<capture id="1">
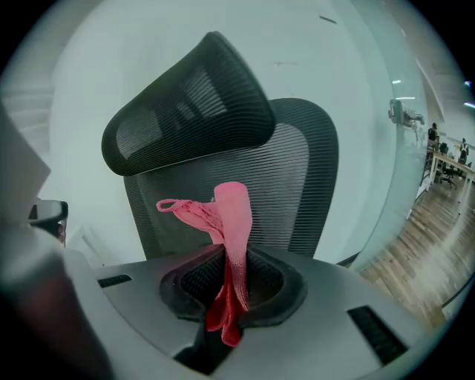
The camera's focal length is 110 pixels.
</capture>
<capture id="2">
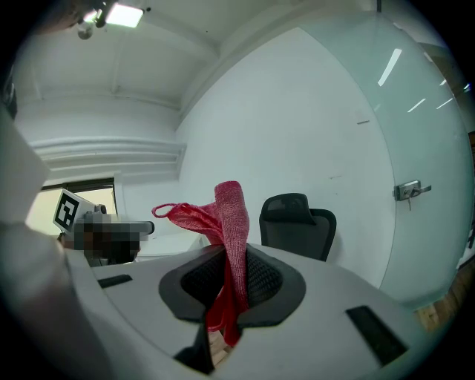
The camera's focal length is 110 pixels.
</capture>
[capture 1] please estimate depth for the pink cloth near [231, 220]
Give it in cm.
9.6 cm

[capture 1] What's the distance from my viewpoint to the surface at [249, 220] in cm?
9.9 cm

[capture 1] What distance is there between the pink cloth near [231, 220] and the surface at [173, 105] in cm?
17.4 cm

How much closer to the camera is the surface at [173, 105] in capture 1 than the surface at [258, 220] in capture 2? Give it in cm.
81.1 cm

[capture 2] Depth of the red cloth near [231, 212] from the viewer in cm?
9.6 cm

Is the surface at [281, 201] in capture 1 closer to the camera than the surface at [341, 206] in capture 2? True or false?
true

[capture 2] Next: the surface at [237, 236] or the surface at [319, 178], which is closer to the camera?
the surface at [237, 236]

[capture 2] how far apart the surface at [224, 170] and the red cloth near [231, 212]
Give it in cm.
108.2 cm

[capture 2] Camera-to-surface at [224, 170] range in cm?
115.0 cm

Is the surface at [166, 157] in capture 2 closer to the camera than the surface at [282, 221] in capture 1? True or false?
false

